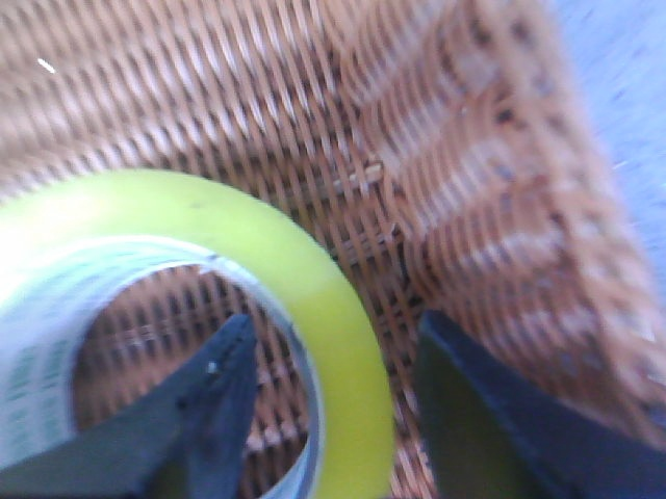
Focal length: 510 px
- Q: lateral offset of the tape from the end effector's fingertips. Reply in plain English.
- It's 5.3 cm left.
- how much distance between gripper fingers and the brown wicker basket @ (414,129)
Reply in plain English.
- 7.4 cm in a straight line.
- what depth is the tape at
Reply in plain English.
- I'd estimate 11.0 cm.
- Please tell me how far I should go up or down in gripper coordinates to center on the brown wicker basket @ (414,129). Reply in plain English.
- The gripper should go 4.6 cm up.
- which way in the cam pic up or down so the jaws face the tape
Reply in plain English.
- Up in the wrist-cam view.
